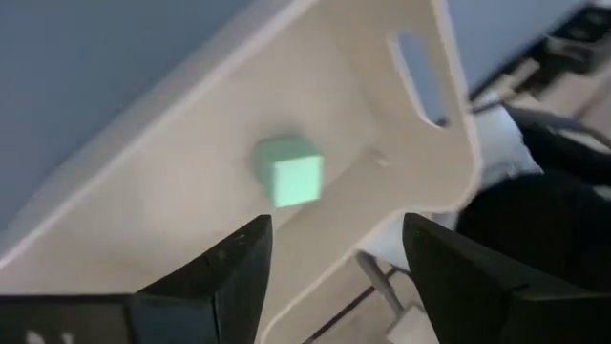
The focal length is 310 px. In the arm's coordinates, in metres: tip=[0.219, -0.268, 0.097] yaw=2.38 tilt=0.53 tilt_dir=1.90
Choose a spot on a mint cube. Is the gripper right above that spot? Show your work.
Mint cube: pixel (287, 172)
Spot straight below the gripper: (247, 125)
Error right in the image ≈ 0.012 m
Error up in the image ≈ -0.022 m
Image right, in the arm's axes = (cos(yaw), sin(yaw)) = (cos(2.38), sin(2.38)) = (-0.724, 0.690)
Image up, in the arm's axes = (-sin(yaw), cos(yaw)) = (-0.690, -0.724)
Move = error right × image right + error up × image up = 0.012 × (-0.724, 0.690) + (-0.022) × (-0.690, -0.724) = (0.006, 0.024) m
Target = tip + move = (0.219, -0.268) + (0.006, 0.024) = (0.225, -0.244) m
Length of the move = √(0.006² + 0.024²) = 0.025 m
Lined up (within 0.02 m)? 0.025 ≥ 0.02, so no
